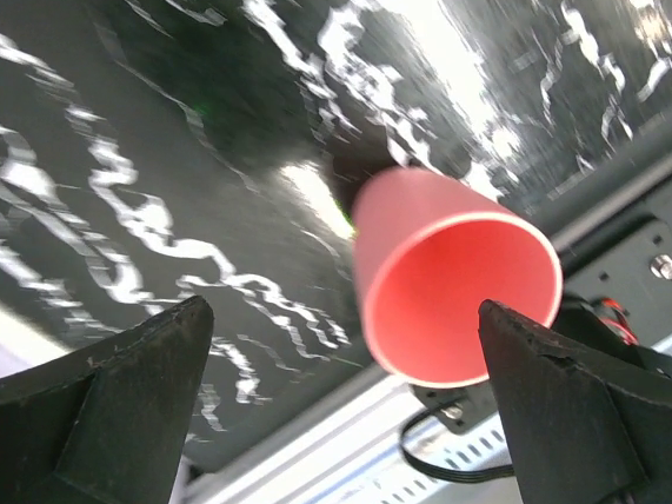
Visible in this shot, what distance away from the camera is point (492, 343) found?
0.14m

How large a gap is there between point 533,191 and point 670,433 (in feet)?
0.76

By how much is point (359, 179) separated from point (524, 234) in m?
0.10

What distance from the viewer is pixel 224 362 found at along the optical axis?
0.987ft

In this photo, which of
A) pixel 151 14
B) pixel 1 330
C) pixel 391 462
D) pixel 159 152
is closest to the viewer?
pixel 151 14

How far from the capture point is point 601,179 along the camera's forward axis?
10.90 inches

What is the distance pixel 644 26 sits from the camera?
236 millimetres

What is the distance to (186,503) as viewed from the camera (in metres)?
0.37

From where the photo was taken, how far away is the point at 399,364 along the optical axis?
0.593 ft

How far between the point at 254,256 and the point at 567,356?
201 mm

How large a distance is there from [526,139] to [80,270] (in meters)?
0.26

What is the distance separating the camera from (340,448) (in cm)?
34.7

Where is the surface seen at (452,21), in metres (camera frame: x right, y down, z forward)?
(0.058, -0.115, 0.225)

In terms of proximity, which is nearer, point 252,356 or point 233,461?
point 252,356

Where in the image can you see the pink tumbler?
[452, 282]

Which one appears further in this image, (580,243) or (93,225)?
(580,243)

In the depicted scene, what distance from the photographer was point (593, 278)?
0.30 meters

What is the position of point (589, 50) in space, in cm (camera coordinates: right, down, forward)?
(13.6, -10.8, 23.9)
